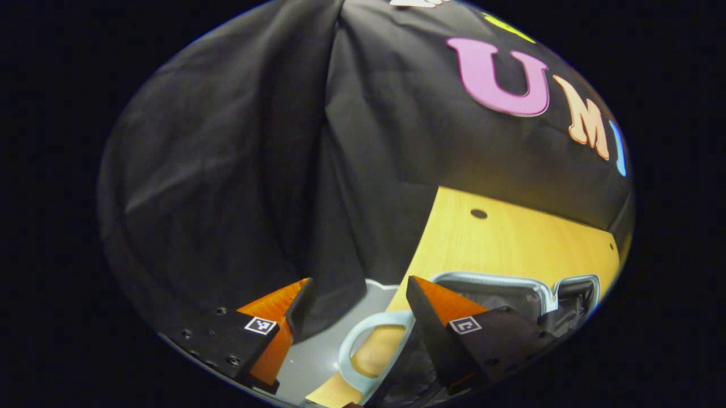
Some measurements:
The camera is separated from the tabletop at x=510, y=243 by 12.7 inches.
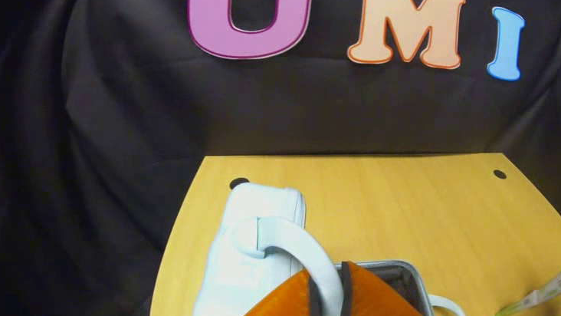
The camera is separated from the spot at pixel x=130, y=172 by 28.1 inches.
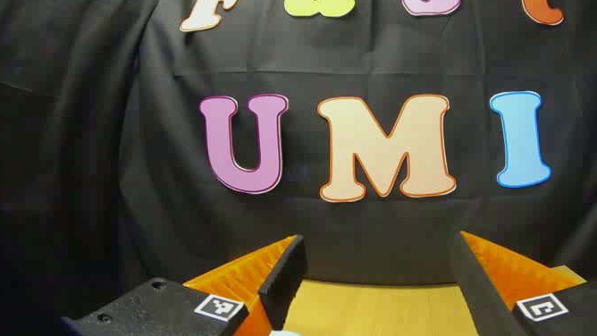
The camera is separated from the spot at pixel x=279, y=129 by 28.3 inches.
